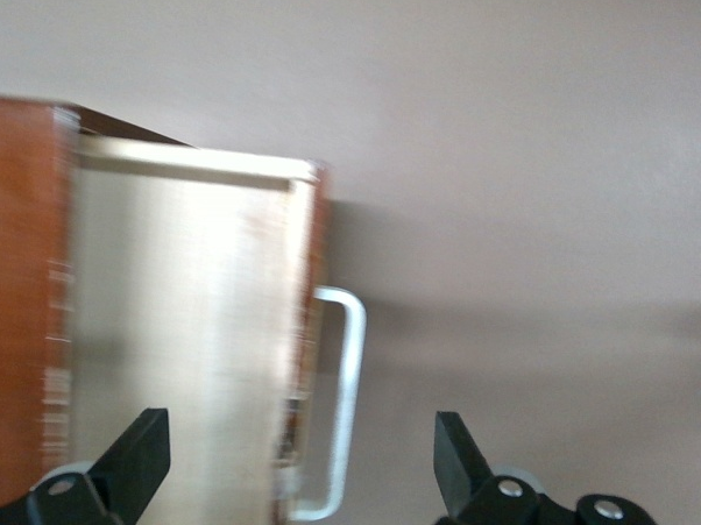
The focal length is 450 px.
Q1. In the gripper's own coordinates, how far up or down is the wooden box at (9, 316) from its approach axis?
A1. up by 0.021 m

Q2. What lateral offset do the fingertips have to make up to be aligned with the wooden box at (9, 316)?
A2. left by 0.161 m

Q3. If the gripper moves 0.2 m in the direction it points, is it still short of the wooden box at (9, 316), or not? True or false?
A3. false

